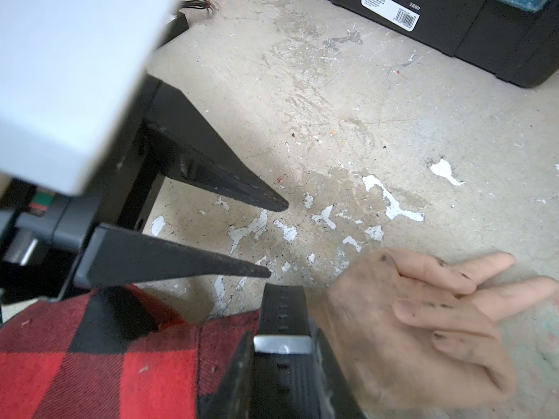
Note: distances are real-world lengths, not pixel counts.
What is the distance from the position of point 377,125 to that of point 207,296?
0.767 ft

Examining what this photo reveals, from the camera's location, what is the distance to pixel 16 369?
0.103 m

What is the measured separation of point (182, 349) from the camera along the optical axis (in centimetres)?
10.6

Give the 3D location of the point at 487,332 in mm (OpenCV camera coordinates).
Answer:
(109, 60, 123)

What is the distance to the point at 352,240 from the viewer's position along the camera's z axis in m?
0.203

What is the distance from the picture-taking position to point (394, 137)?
0.251 m

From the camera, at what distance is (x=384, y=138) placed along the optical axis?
9.86 inches

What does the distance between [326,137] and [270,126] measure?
0.205ft

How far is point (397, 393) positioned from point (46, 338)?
169 millimetres

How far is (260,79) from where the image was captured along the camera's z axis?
29.8 cm

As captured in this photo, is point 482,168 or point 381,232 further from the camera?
point 482,168

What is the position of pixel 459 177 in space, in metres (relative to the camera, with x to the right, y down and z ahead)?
(0.174, -0.029, 0.227)

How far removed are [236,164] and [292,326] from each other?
0.073 m

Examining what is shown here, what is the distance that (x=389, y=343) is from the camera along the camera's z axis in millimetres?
123

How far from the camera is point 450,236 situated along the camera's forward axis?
20.2 cm

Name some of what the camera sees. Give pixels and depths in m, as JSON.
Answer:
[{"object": "red-and-black plaid sleeve", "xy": [92, 362], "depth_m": 0.105}, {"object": "silver buckle", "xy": [282, 344], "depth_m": 0.087}, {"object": "watch", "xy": [283, 316], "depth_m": 0.101}]

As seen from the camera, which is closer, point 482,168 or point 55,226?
point 55,226
